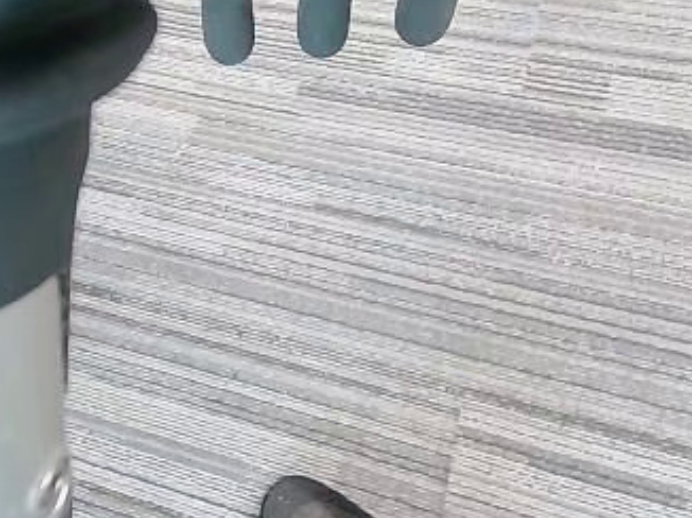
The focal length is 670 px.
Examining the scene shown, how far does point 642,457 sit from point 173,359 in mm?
372

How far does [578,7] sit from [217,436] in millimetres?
515

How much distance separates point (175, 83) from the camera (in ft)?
2.105

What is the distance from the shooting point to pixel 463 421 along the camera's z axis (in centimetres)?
57.7

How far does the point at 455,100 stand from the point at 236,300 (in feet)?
0.897

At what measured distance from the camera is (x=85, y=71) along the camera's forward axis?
56mm

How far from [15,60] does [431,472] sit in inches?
21.83

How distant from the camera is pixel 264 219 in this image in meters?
0.609

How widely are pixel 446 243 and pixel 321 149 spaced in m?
0.139

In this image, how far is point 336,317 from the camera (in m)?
0.590

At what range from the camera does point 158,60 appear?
648 mm

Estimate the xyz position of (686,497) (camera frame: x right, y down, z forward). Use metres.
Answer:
(0.244, 0.176, 0.577)

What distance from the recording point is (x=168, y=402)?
1.837 ft

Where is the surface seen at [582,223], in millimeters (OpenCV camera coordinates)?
(193, -31, 626)

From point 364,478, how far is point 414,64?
1.234ft

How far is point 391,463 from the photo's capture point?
56.4 centimetres

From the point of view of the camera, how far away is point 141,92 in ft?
2.093

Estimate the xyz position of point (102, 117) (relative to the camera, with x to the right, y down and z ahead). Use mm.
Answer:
(-238, -141, 629)
